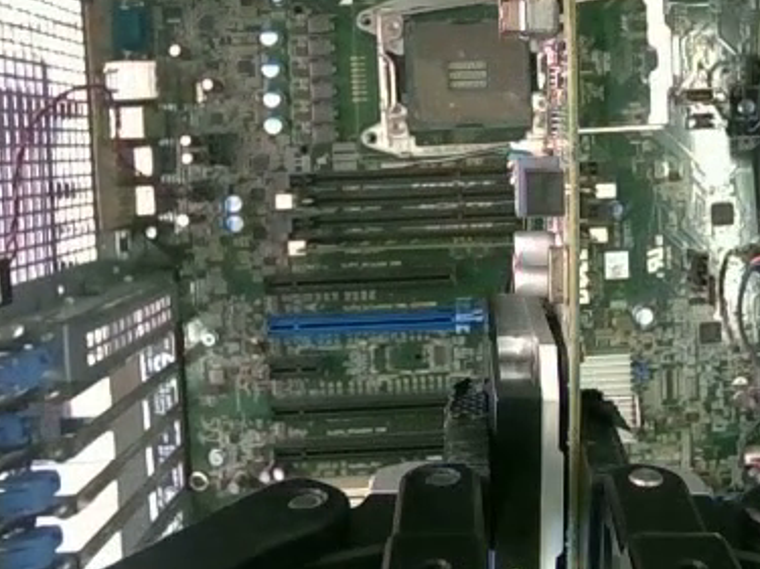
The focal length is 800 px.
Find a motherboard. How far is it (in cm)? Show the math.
Pixel: (339, 132)
Edges: (106, 201), (750, 172)
Size in pixels = √((750 - 106)² + (201 - 172)²) = 645 px
Physical size ≈ 30.1 cm
Depth = focal length × physical size / size in pixels = 800 × 30.1 / 645 = 37.3 cm
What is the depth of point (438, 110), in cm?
38.0
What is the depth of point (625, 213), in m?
0.387
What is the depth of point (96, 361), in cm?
29.4
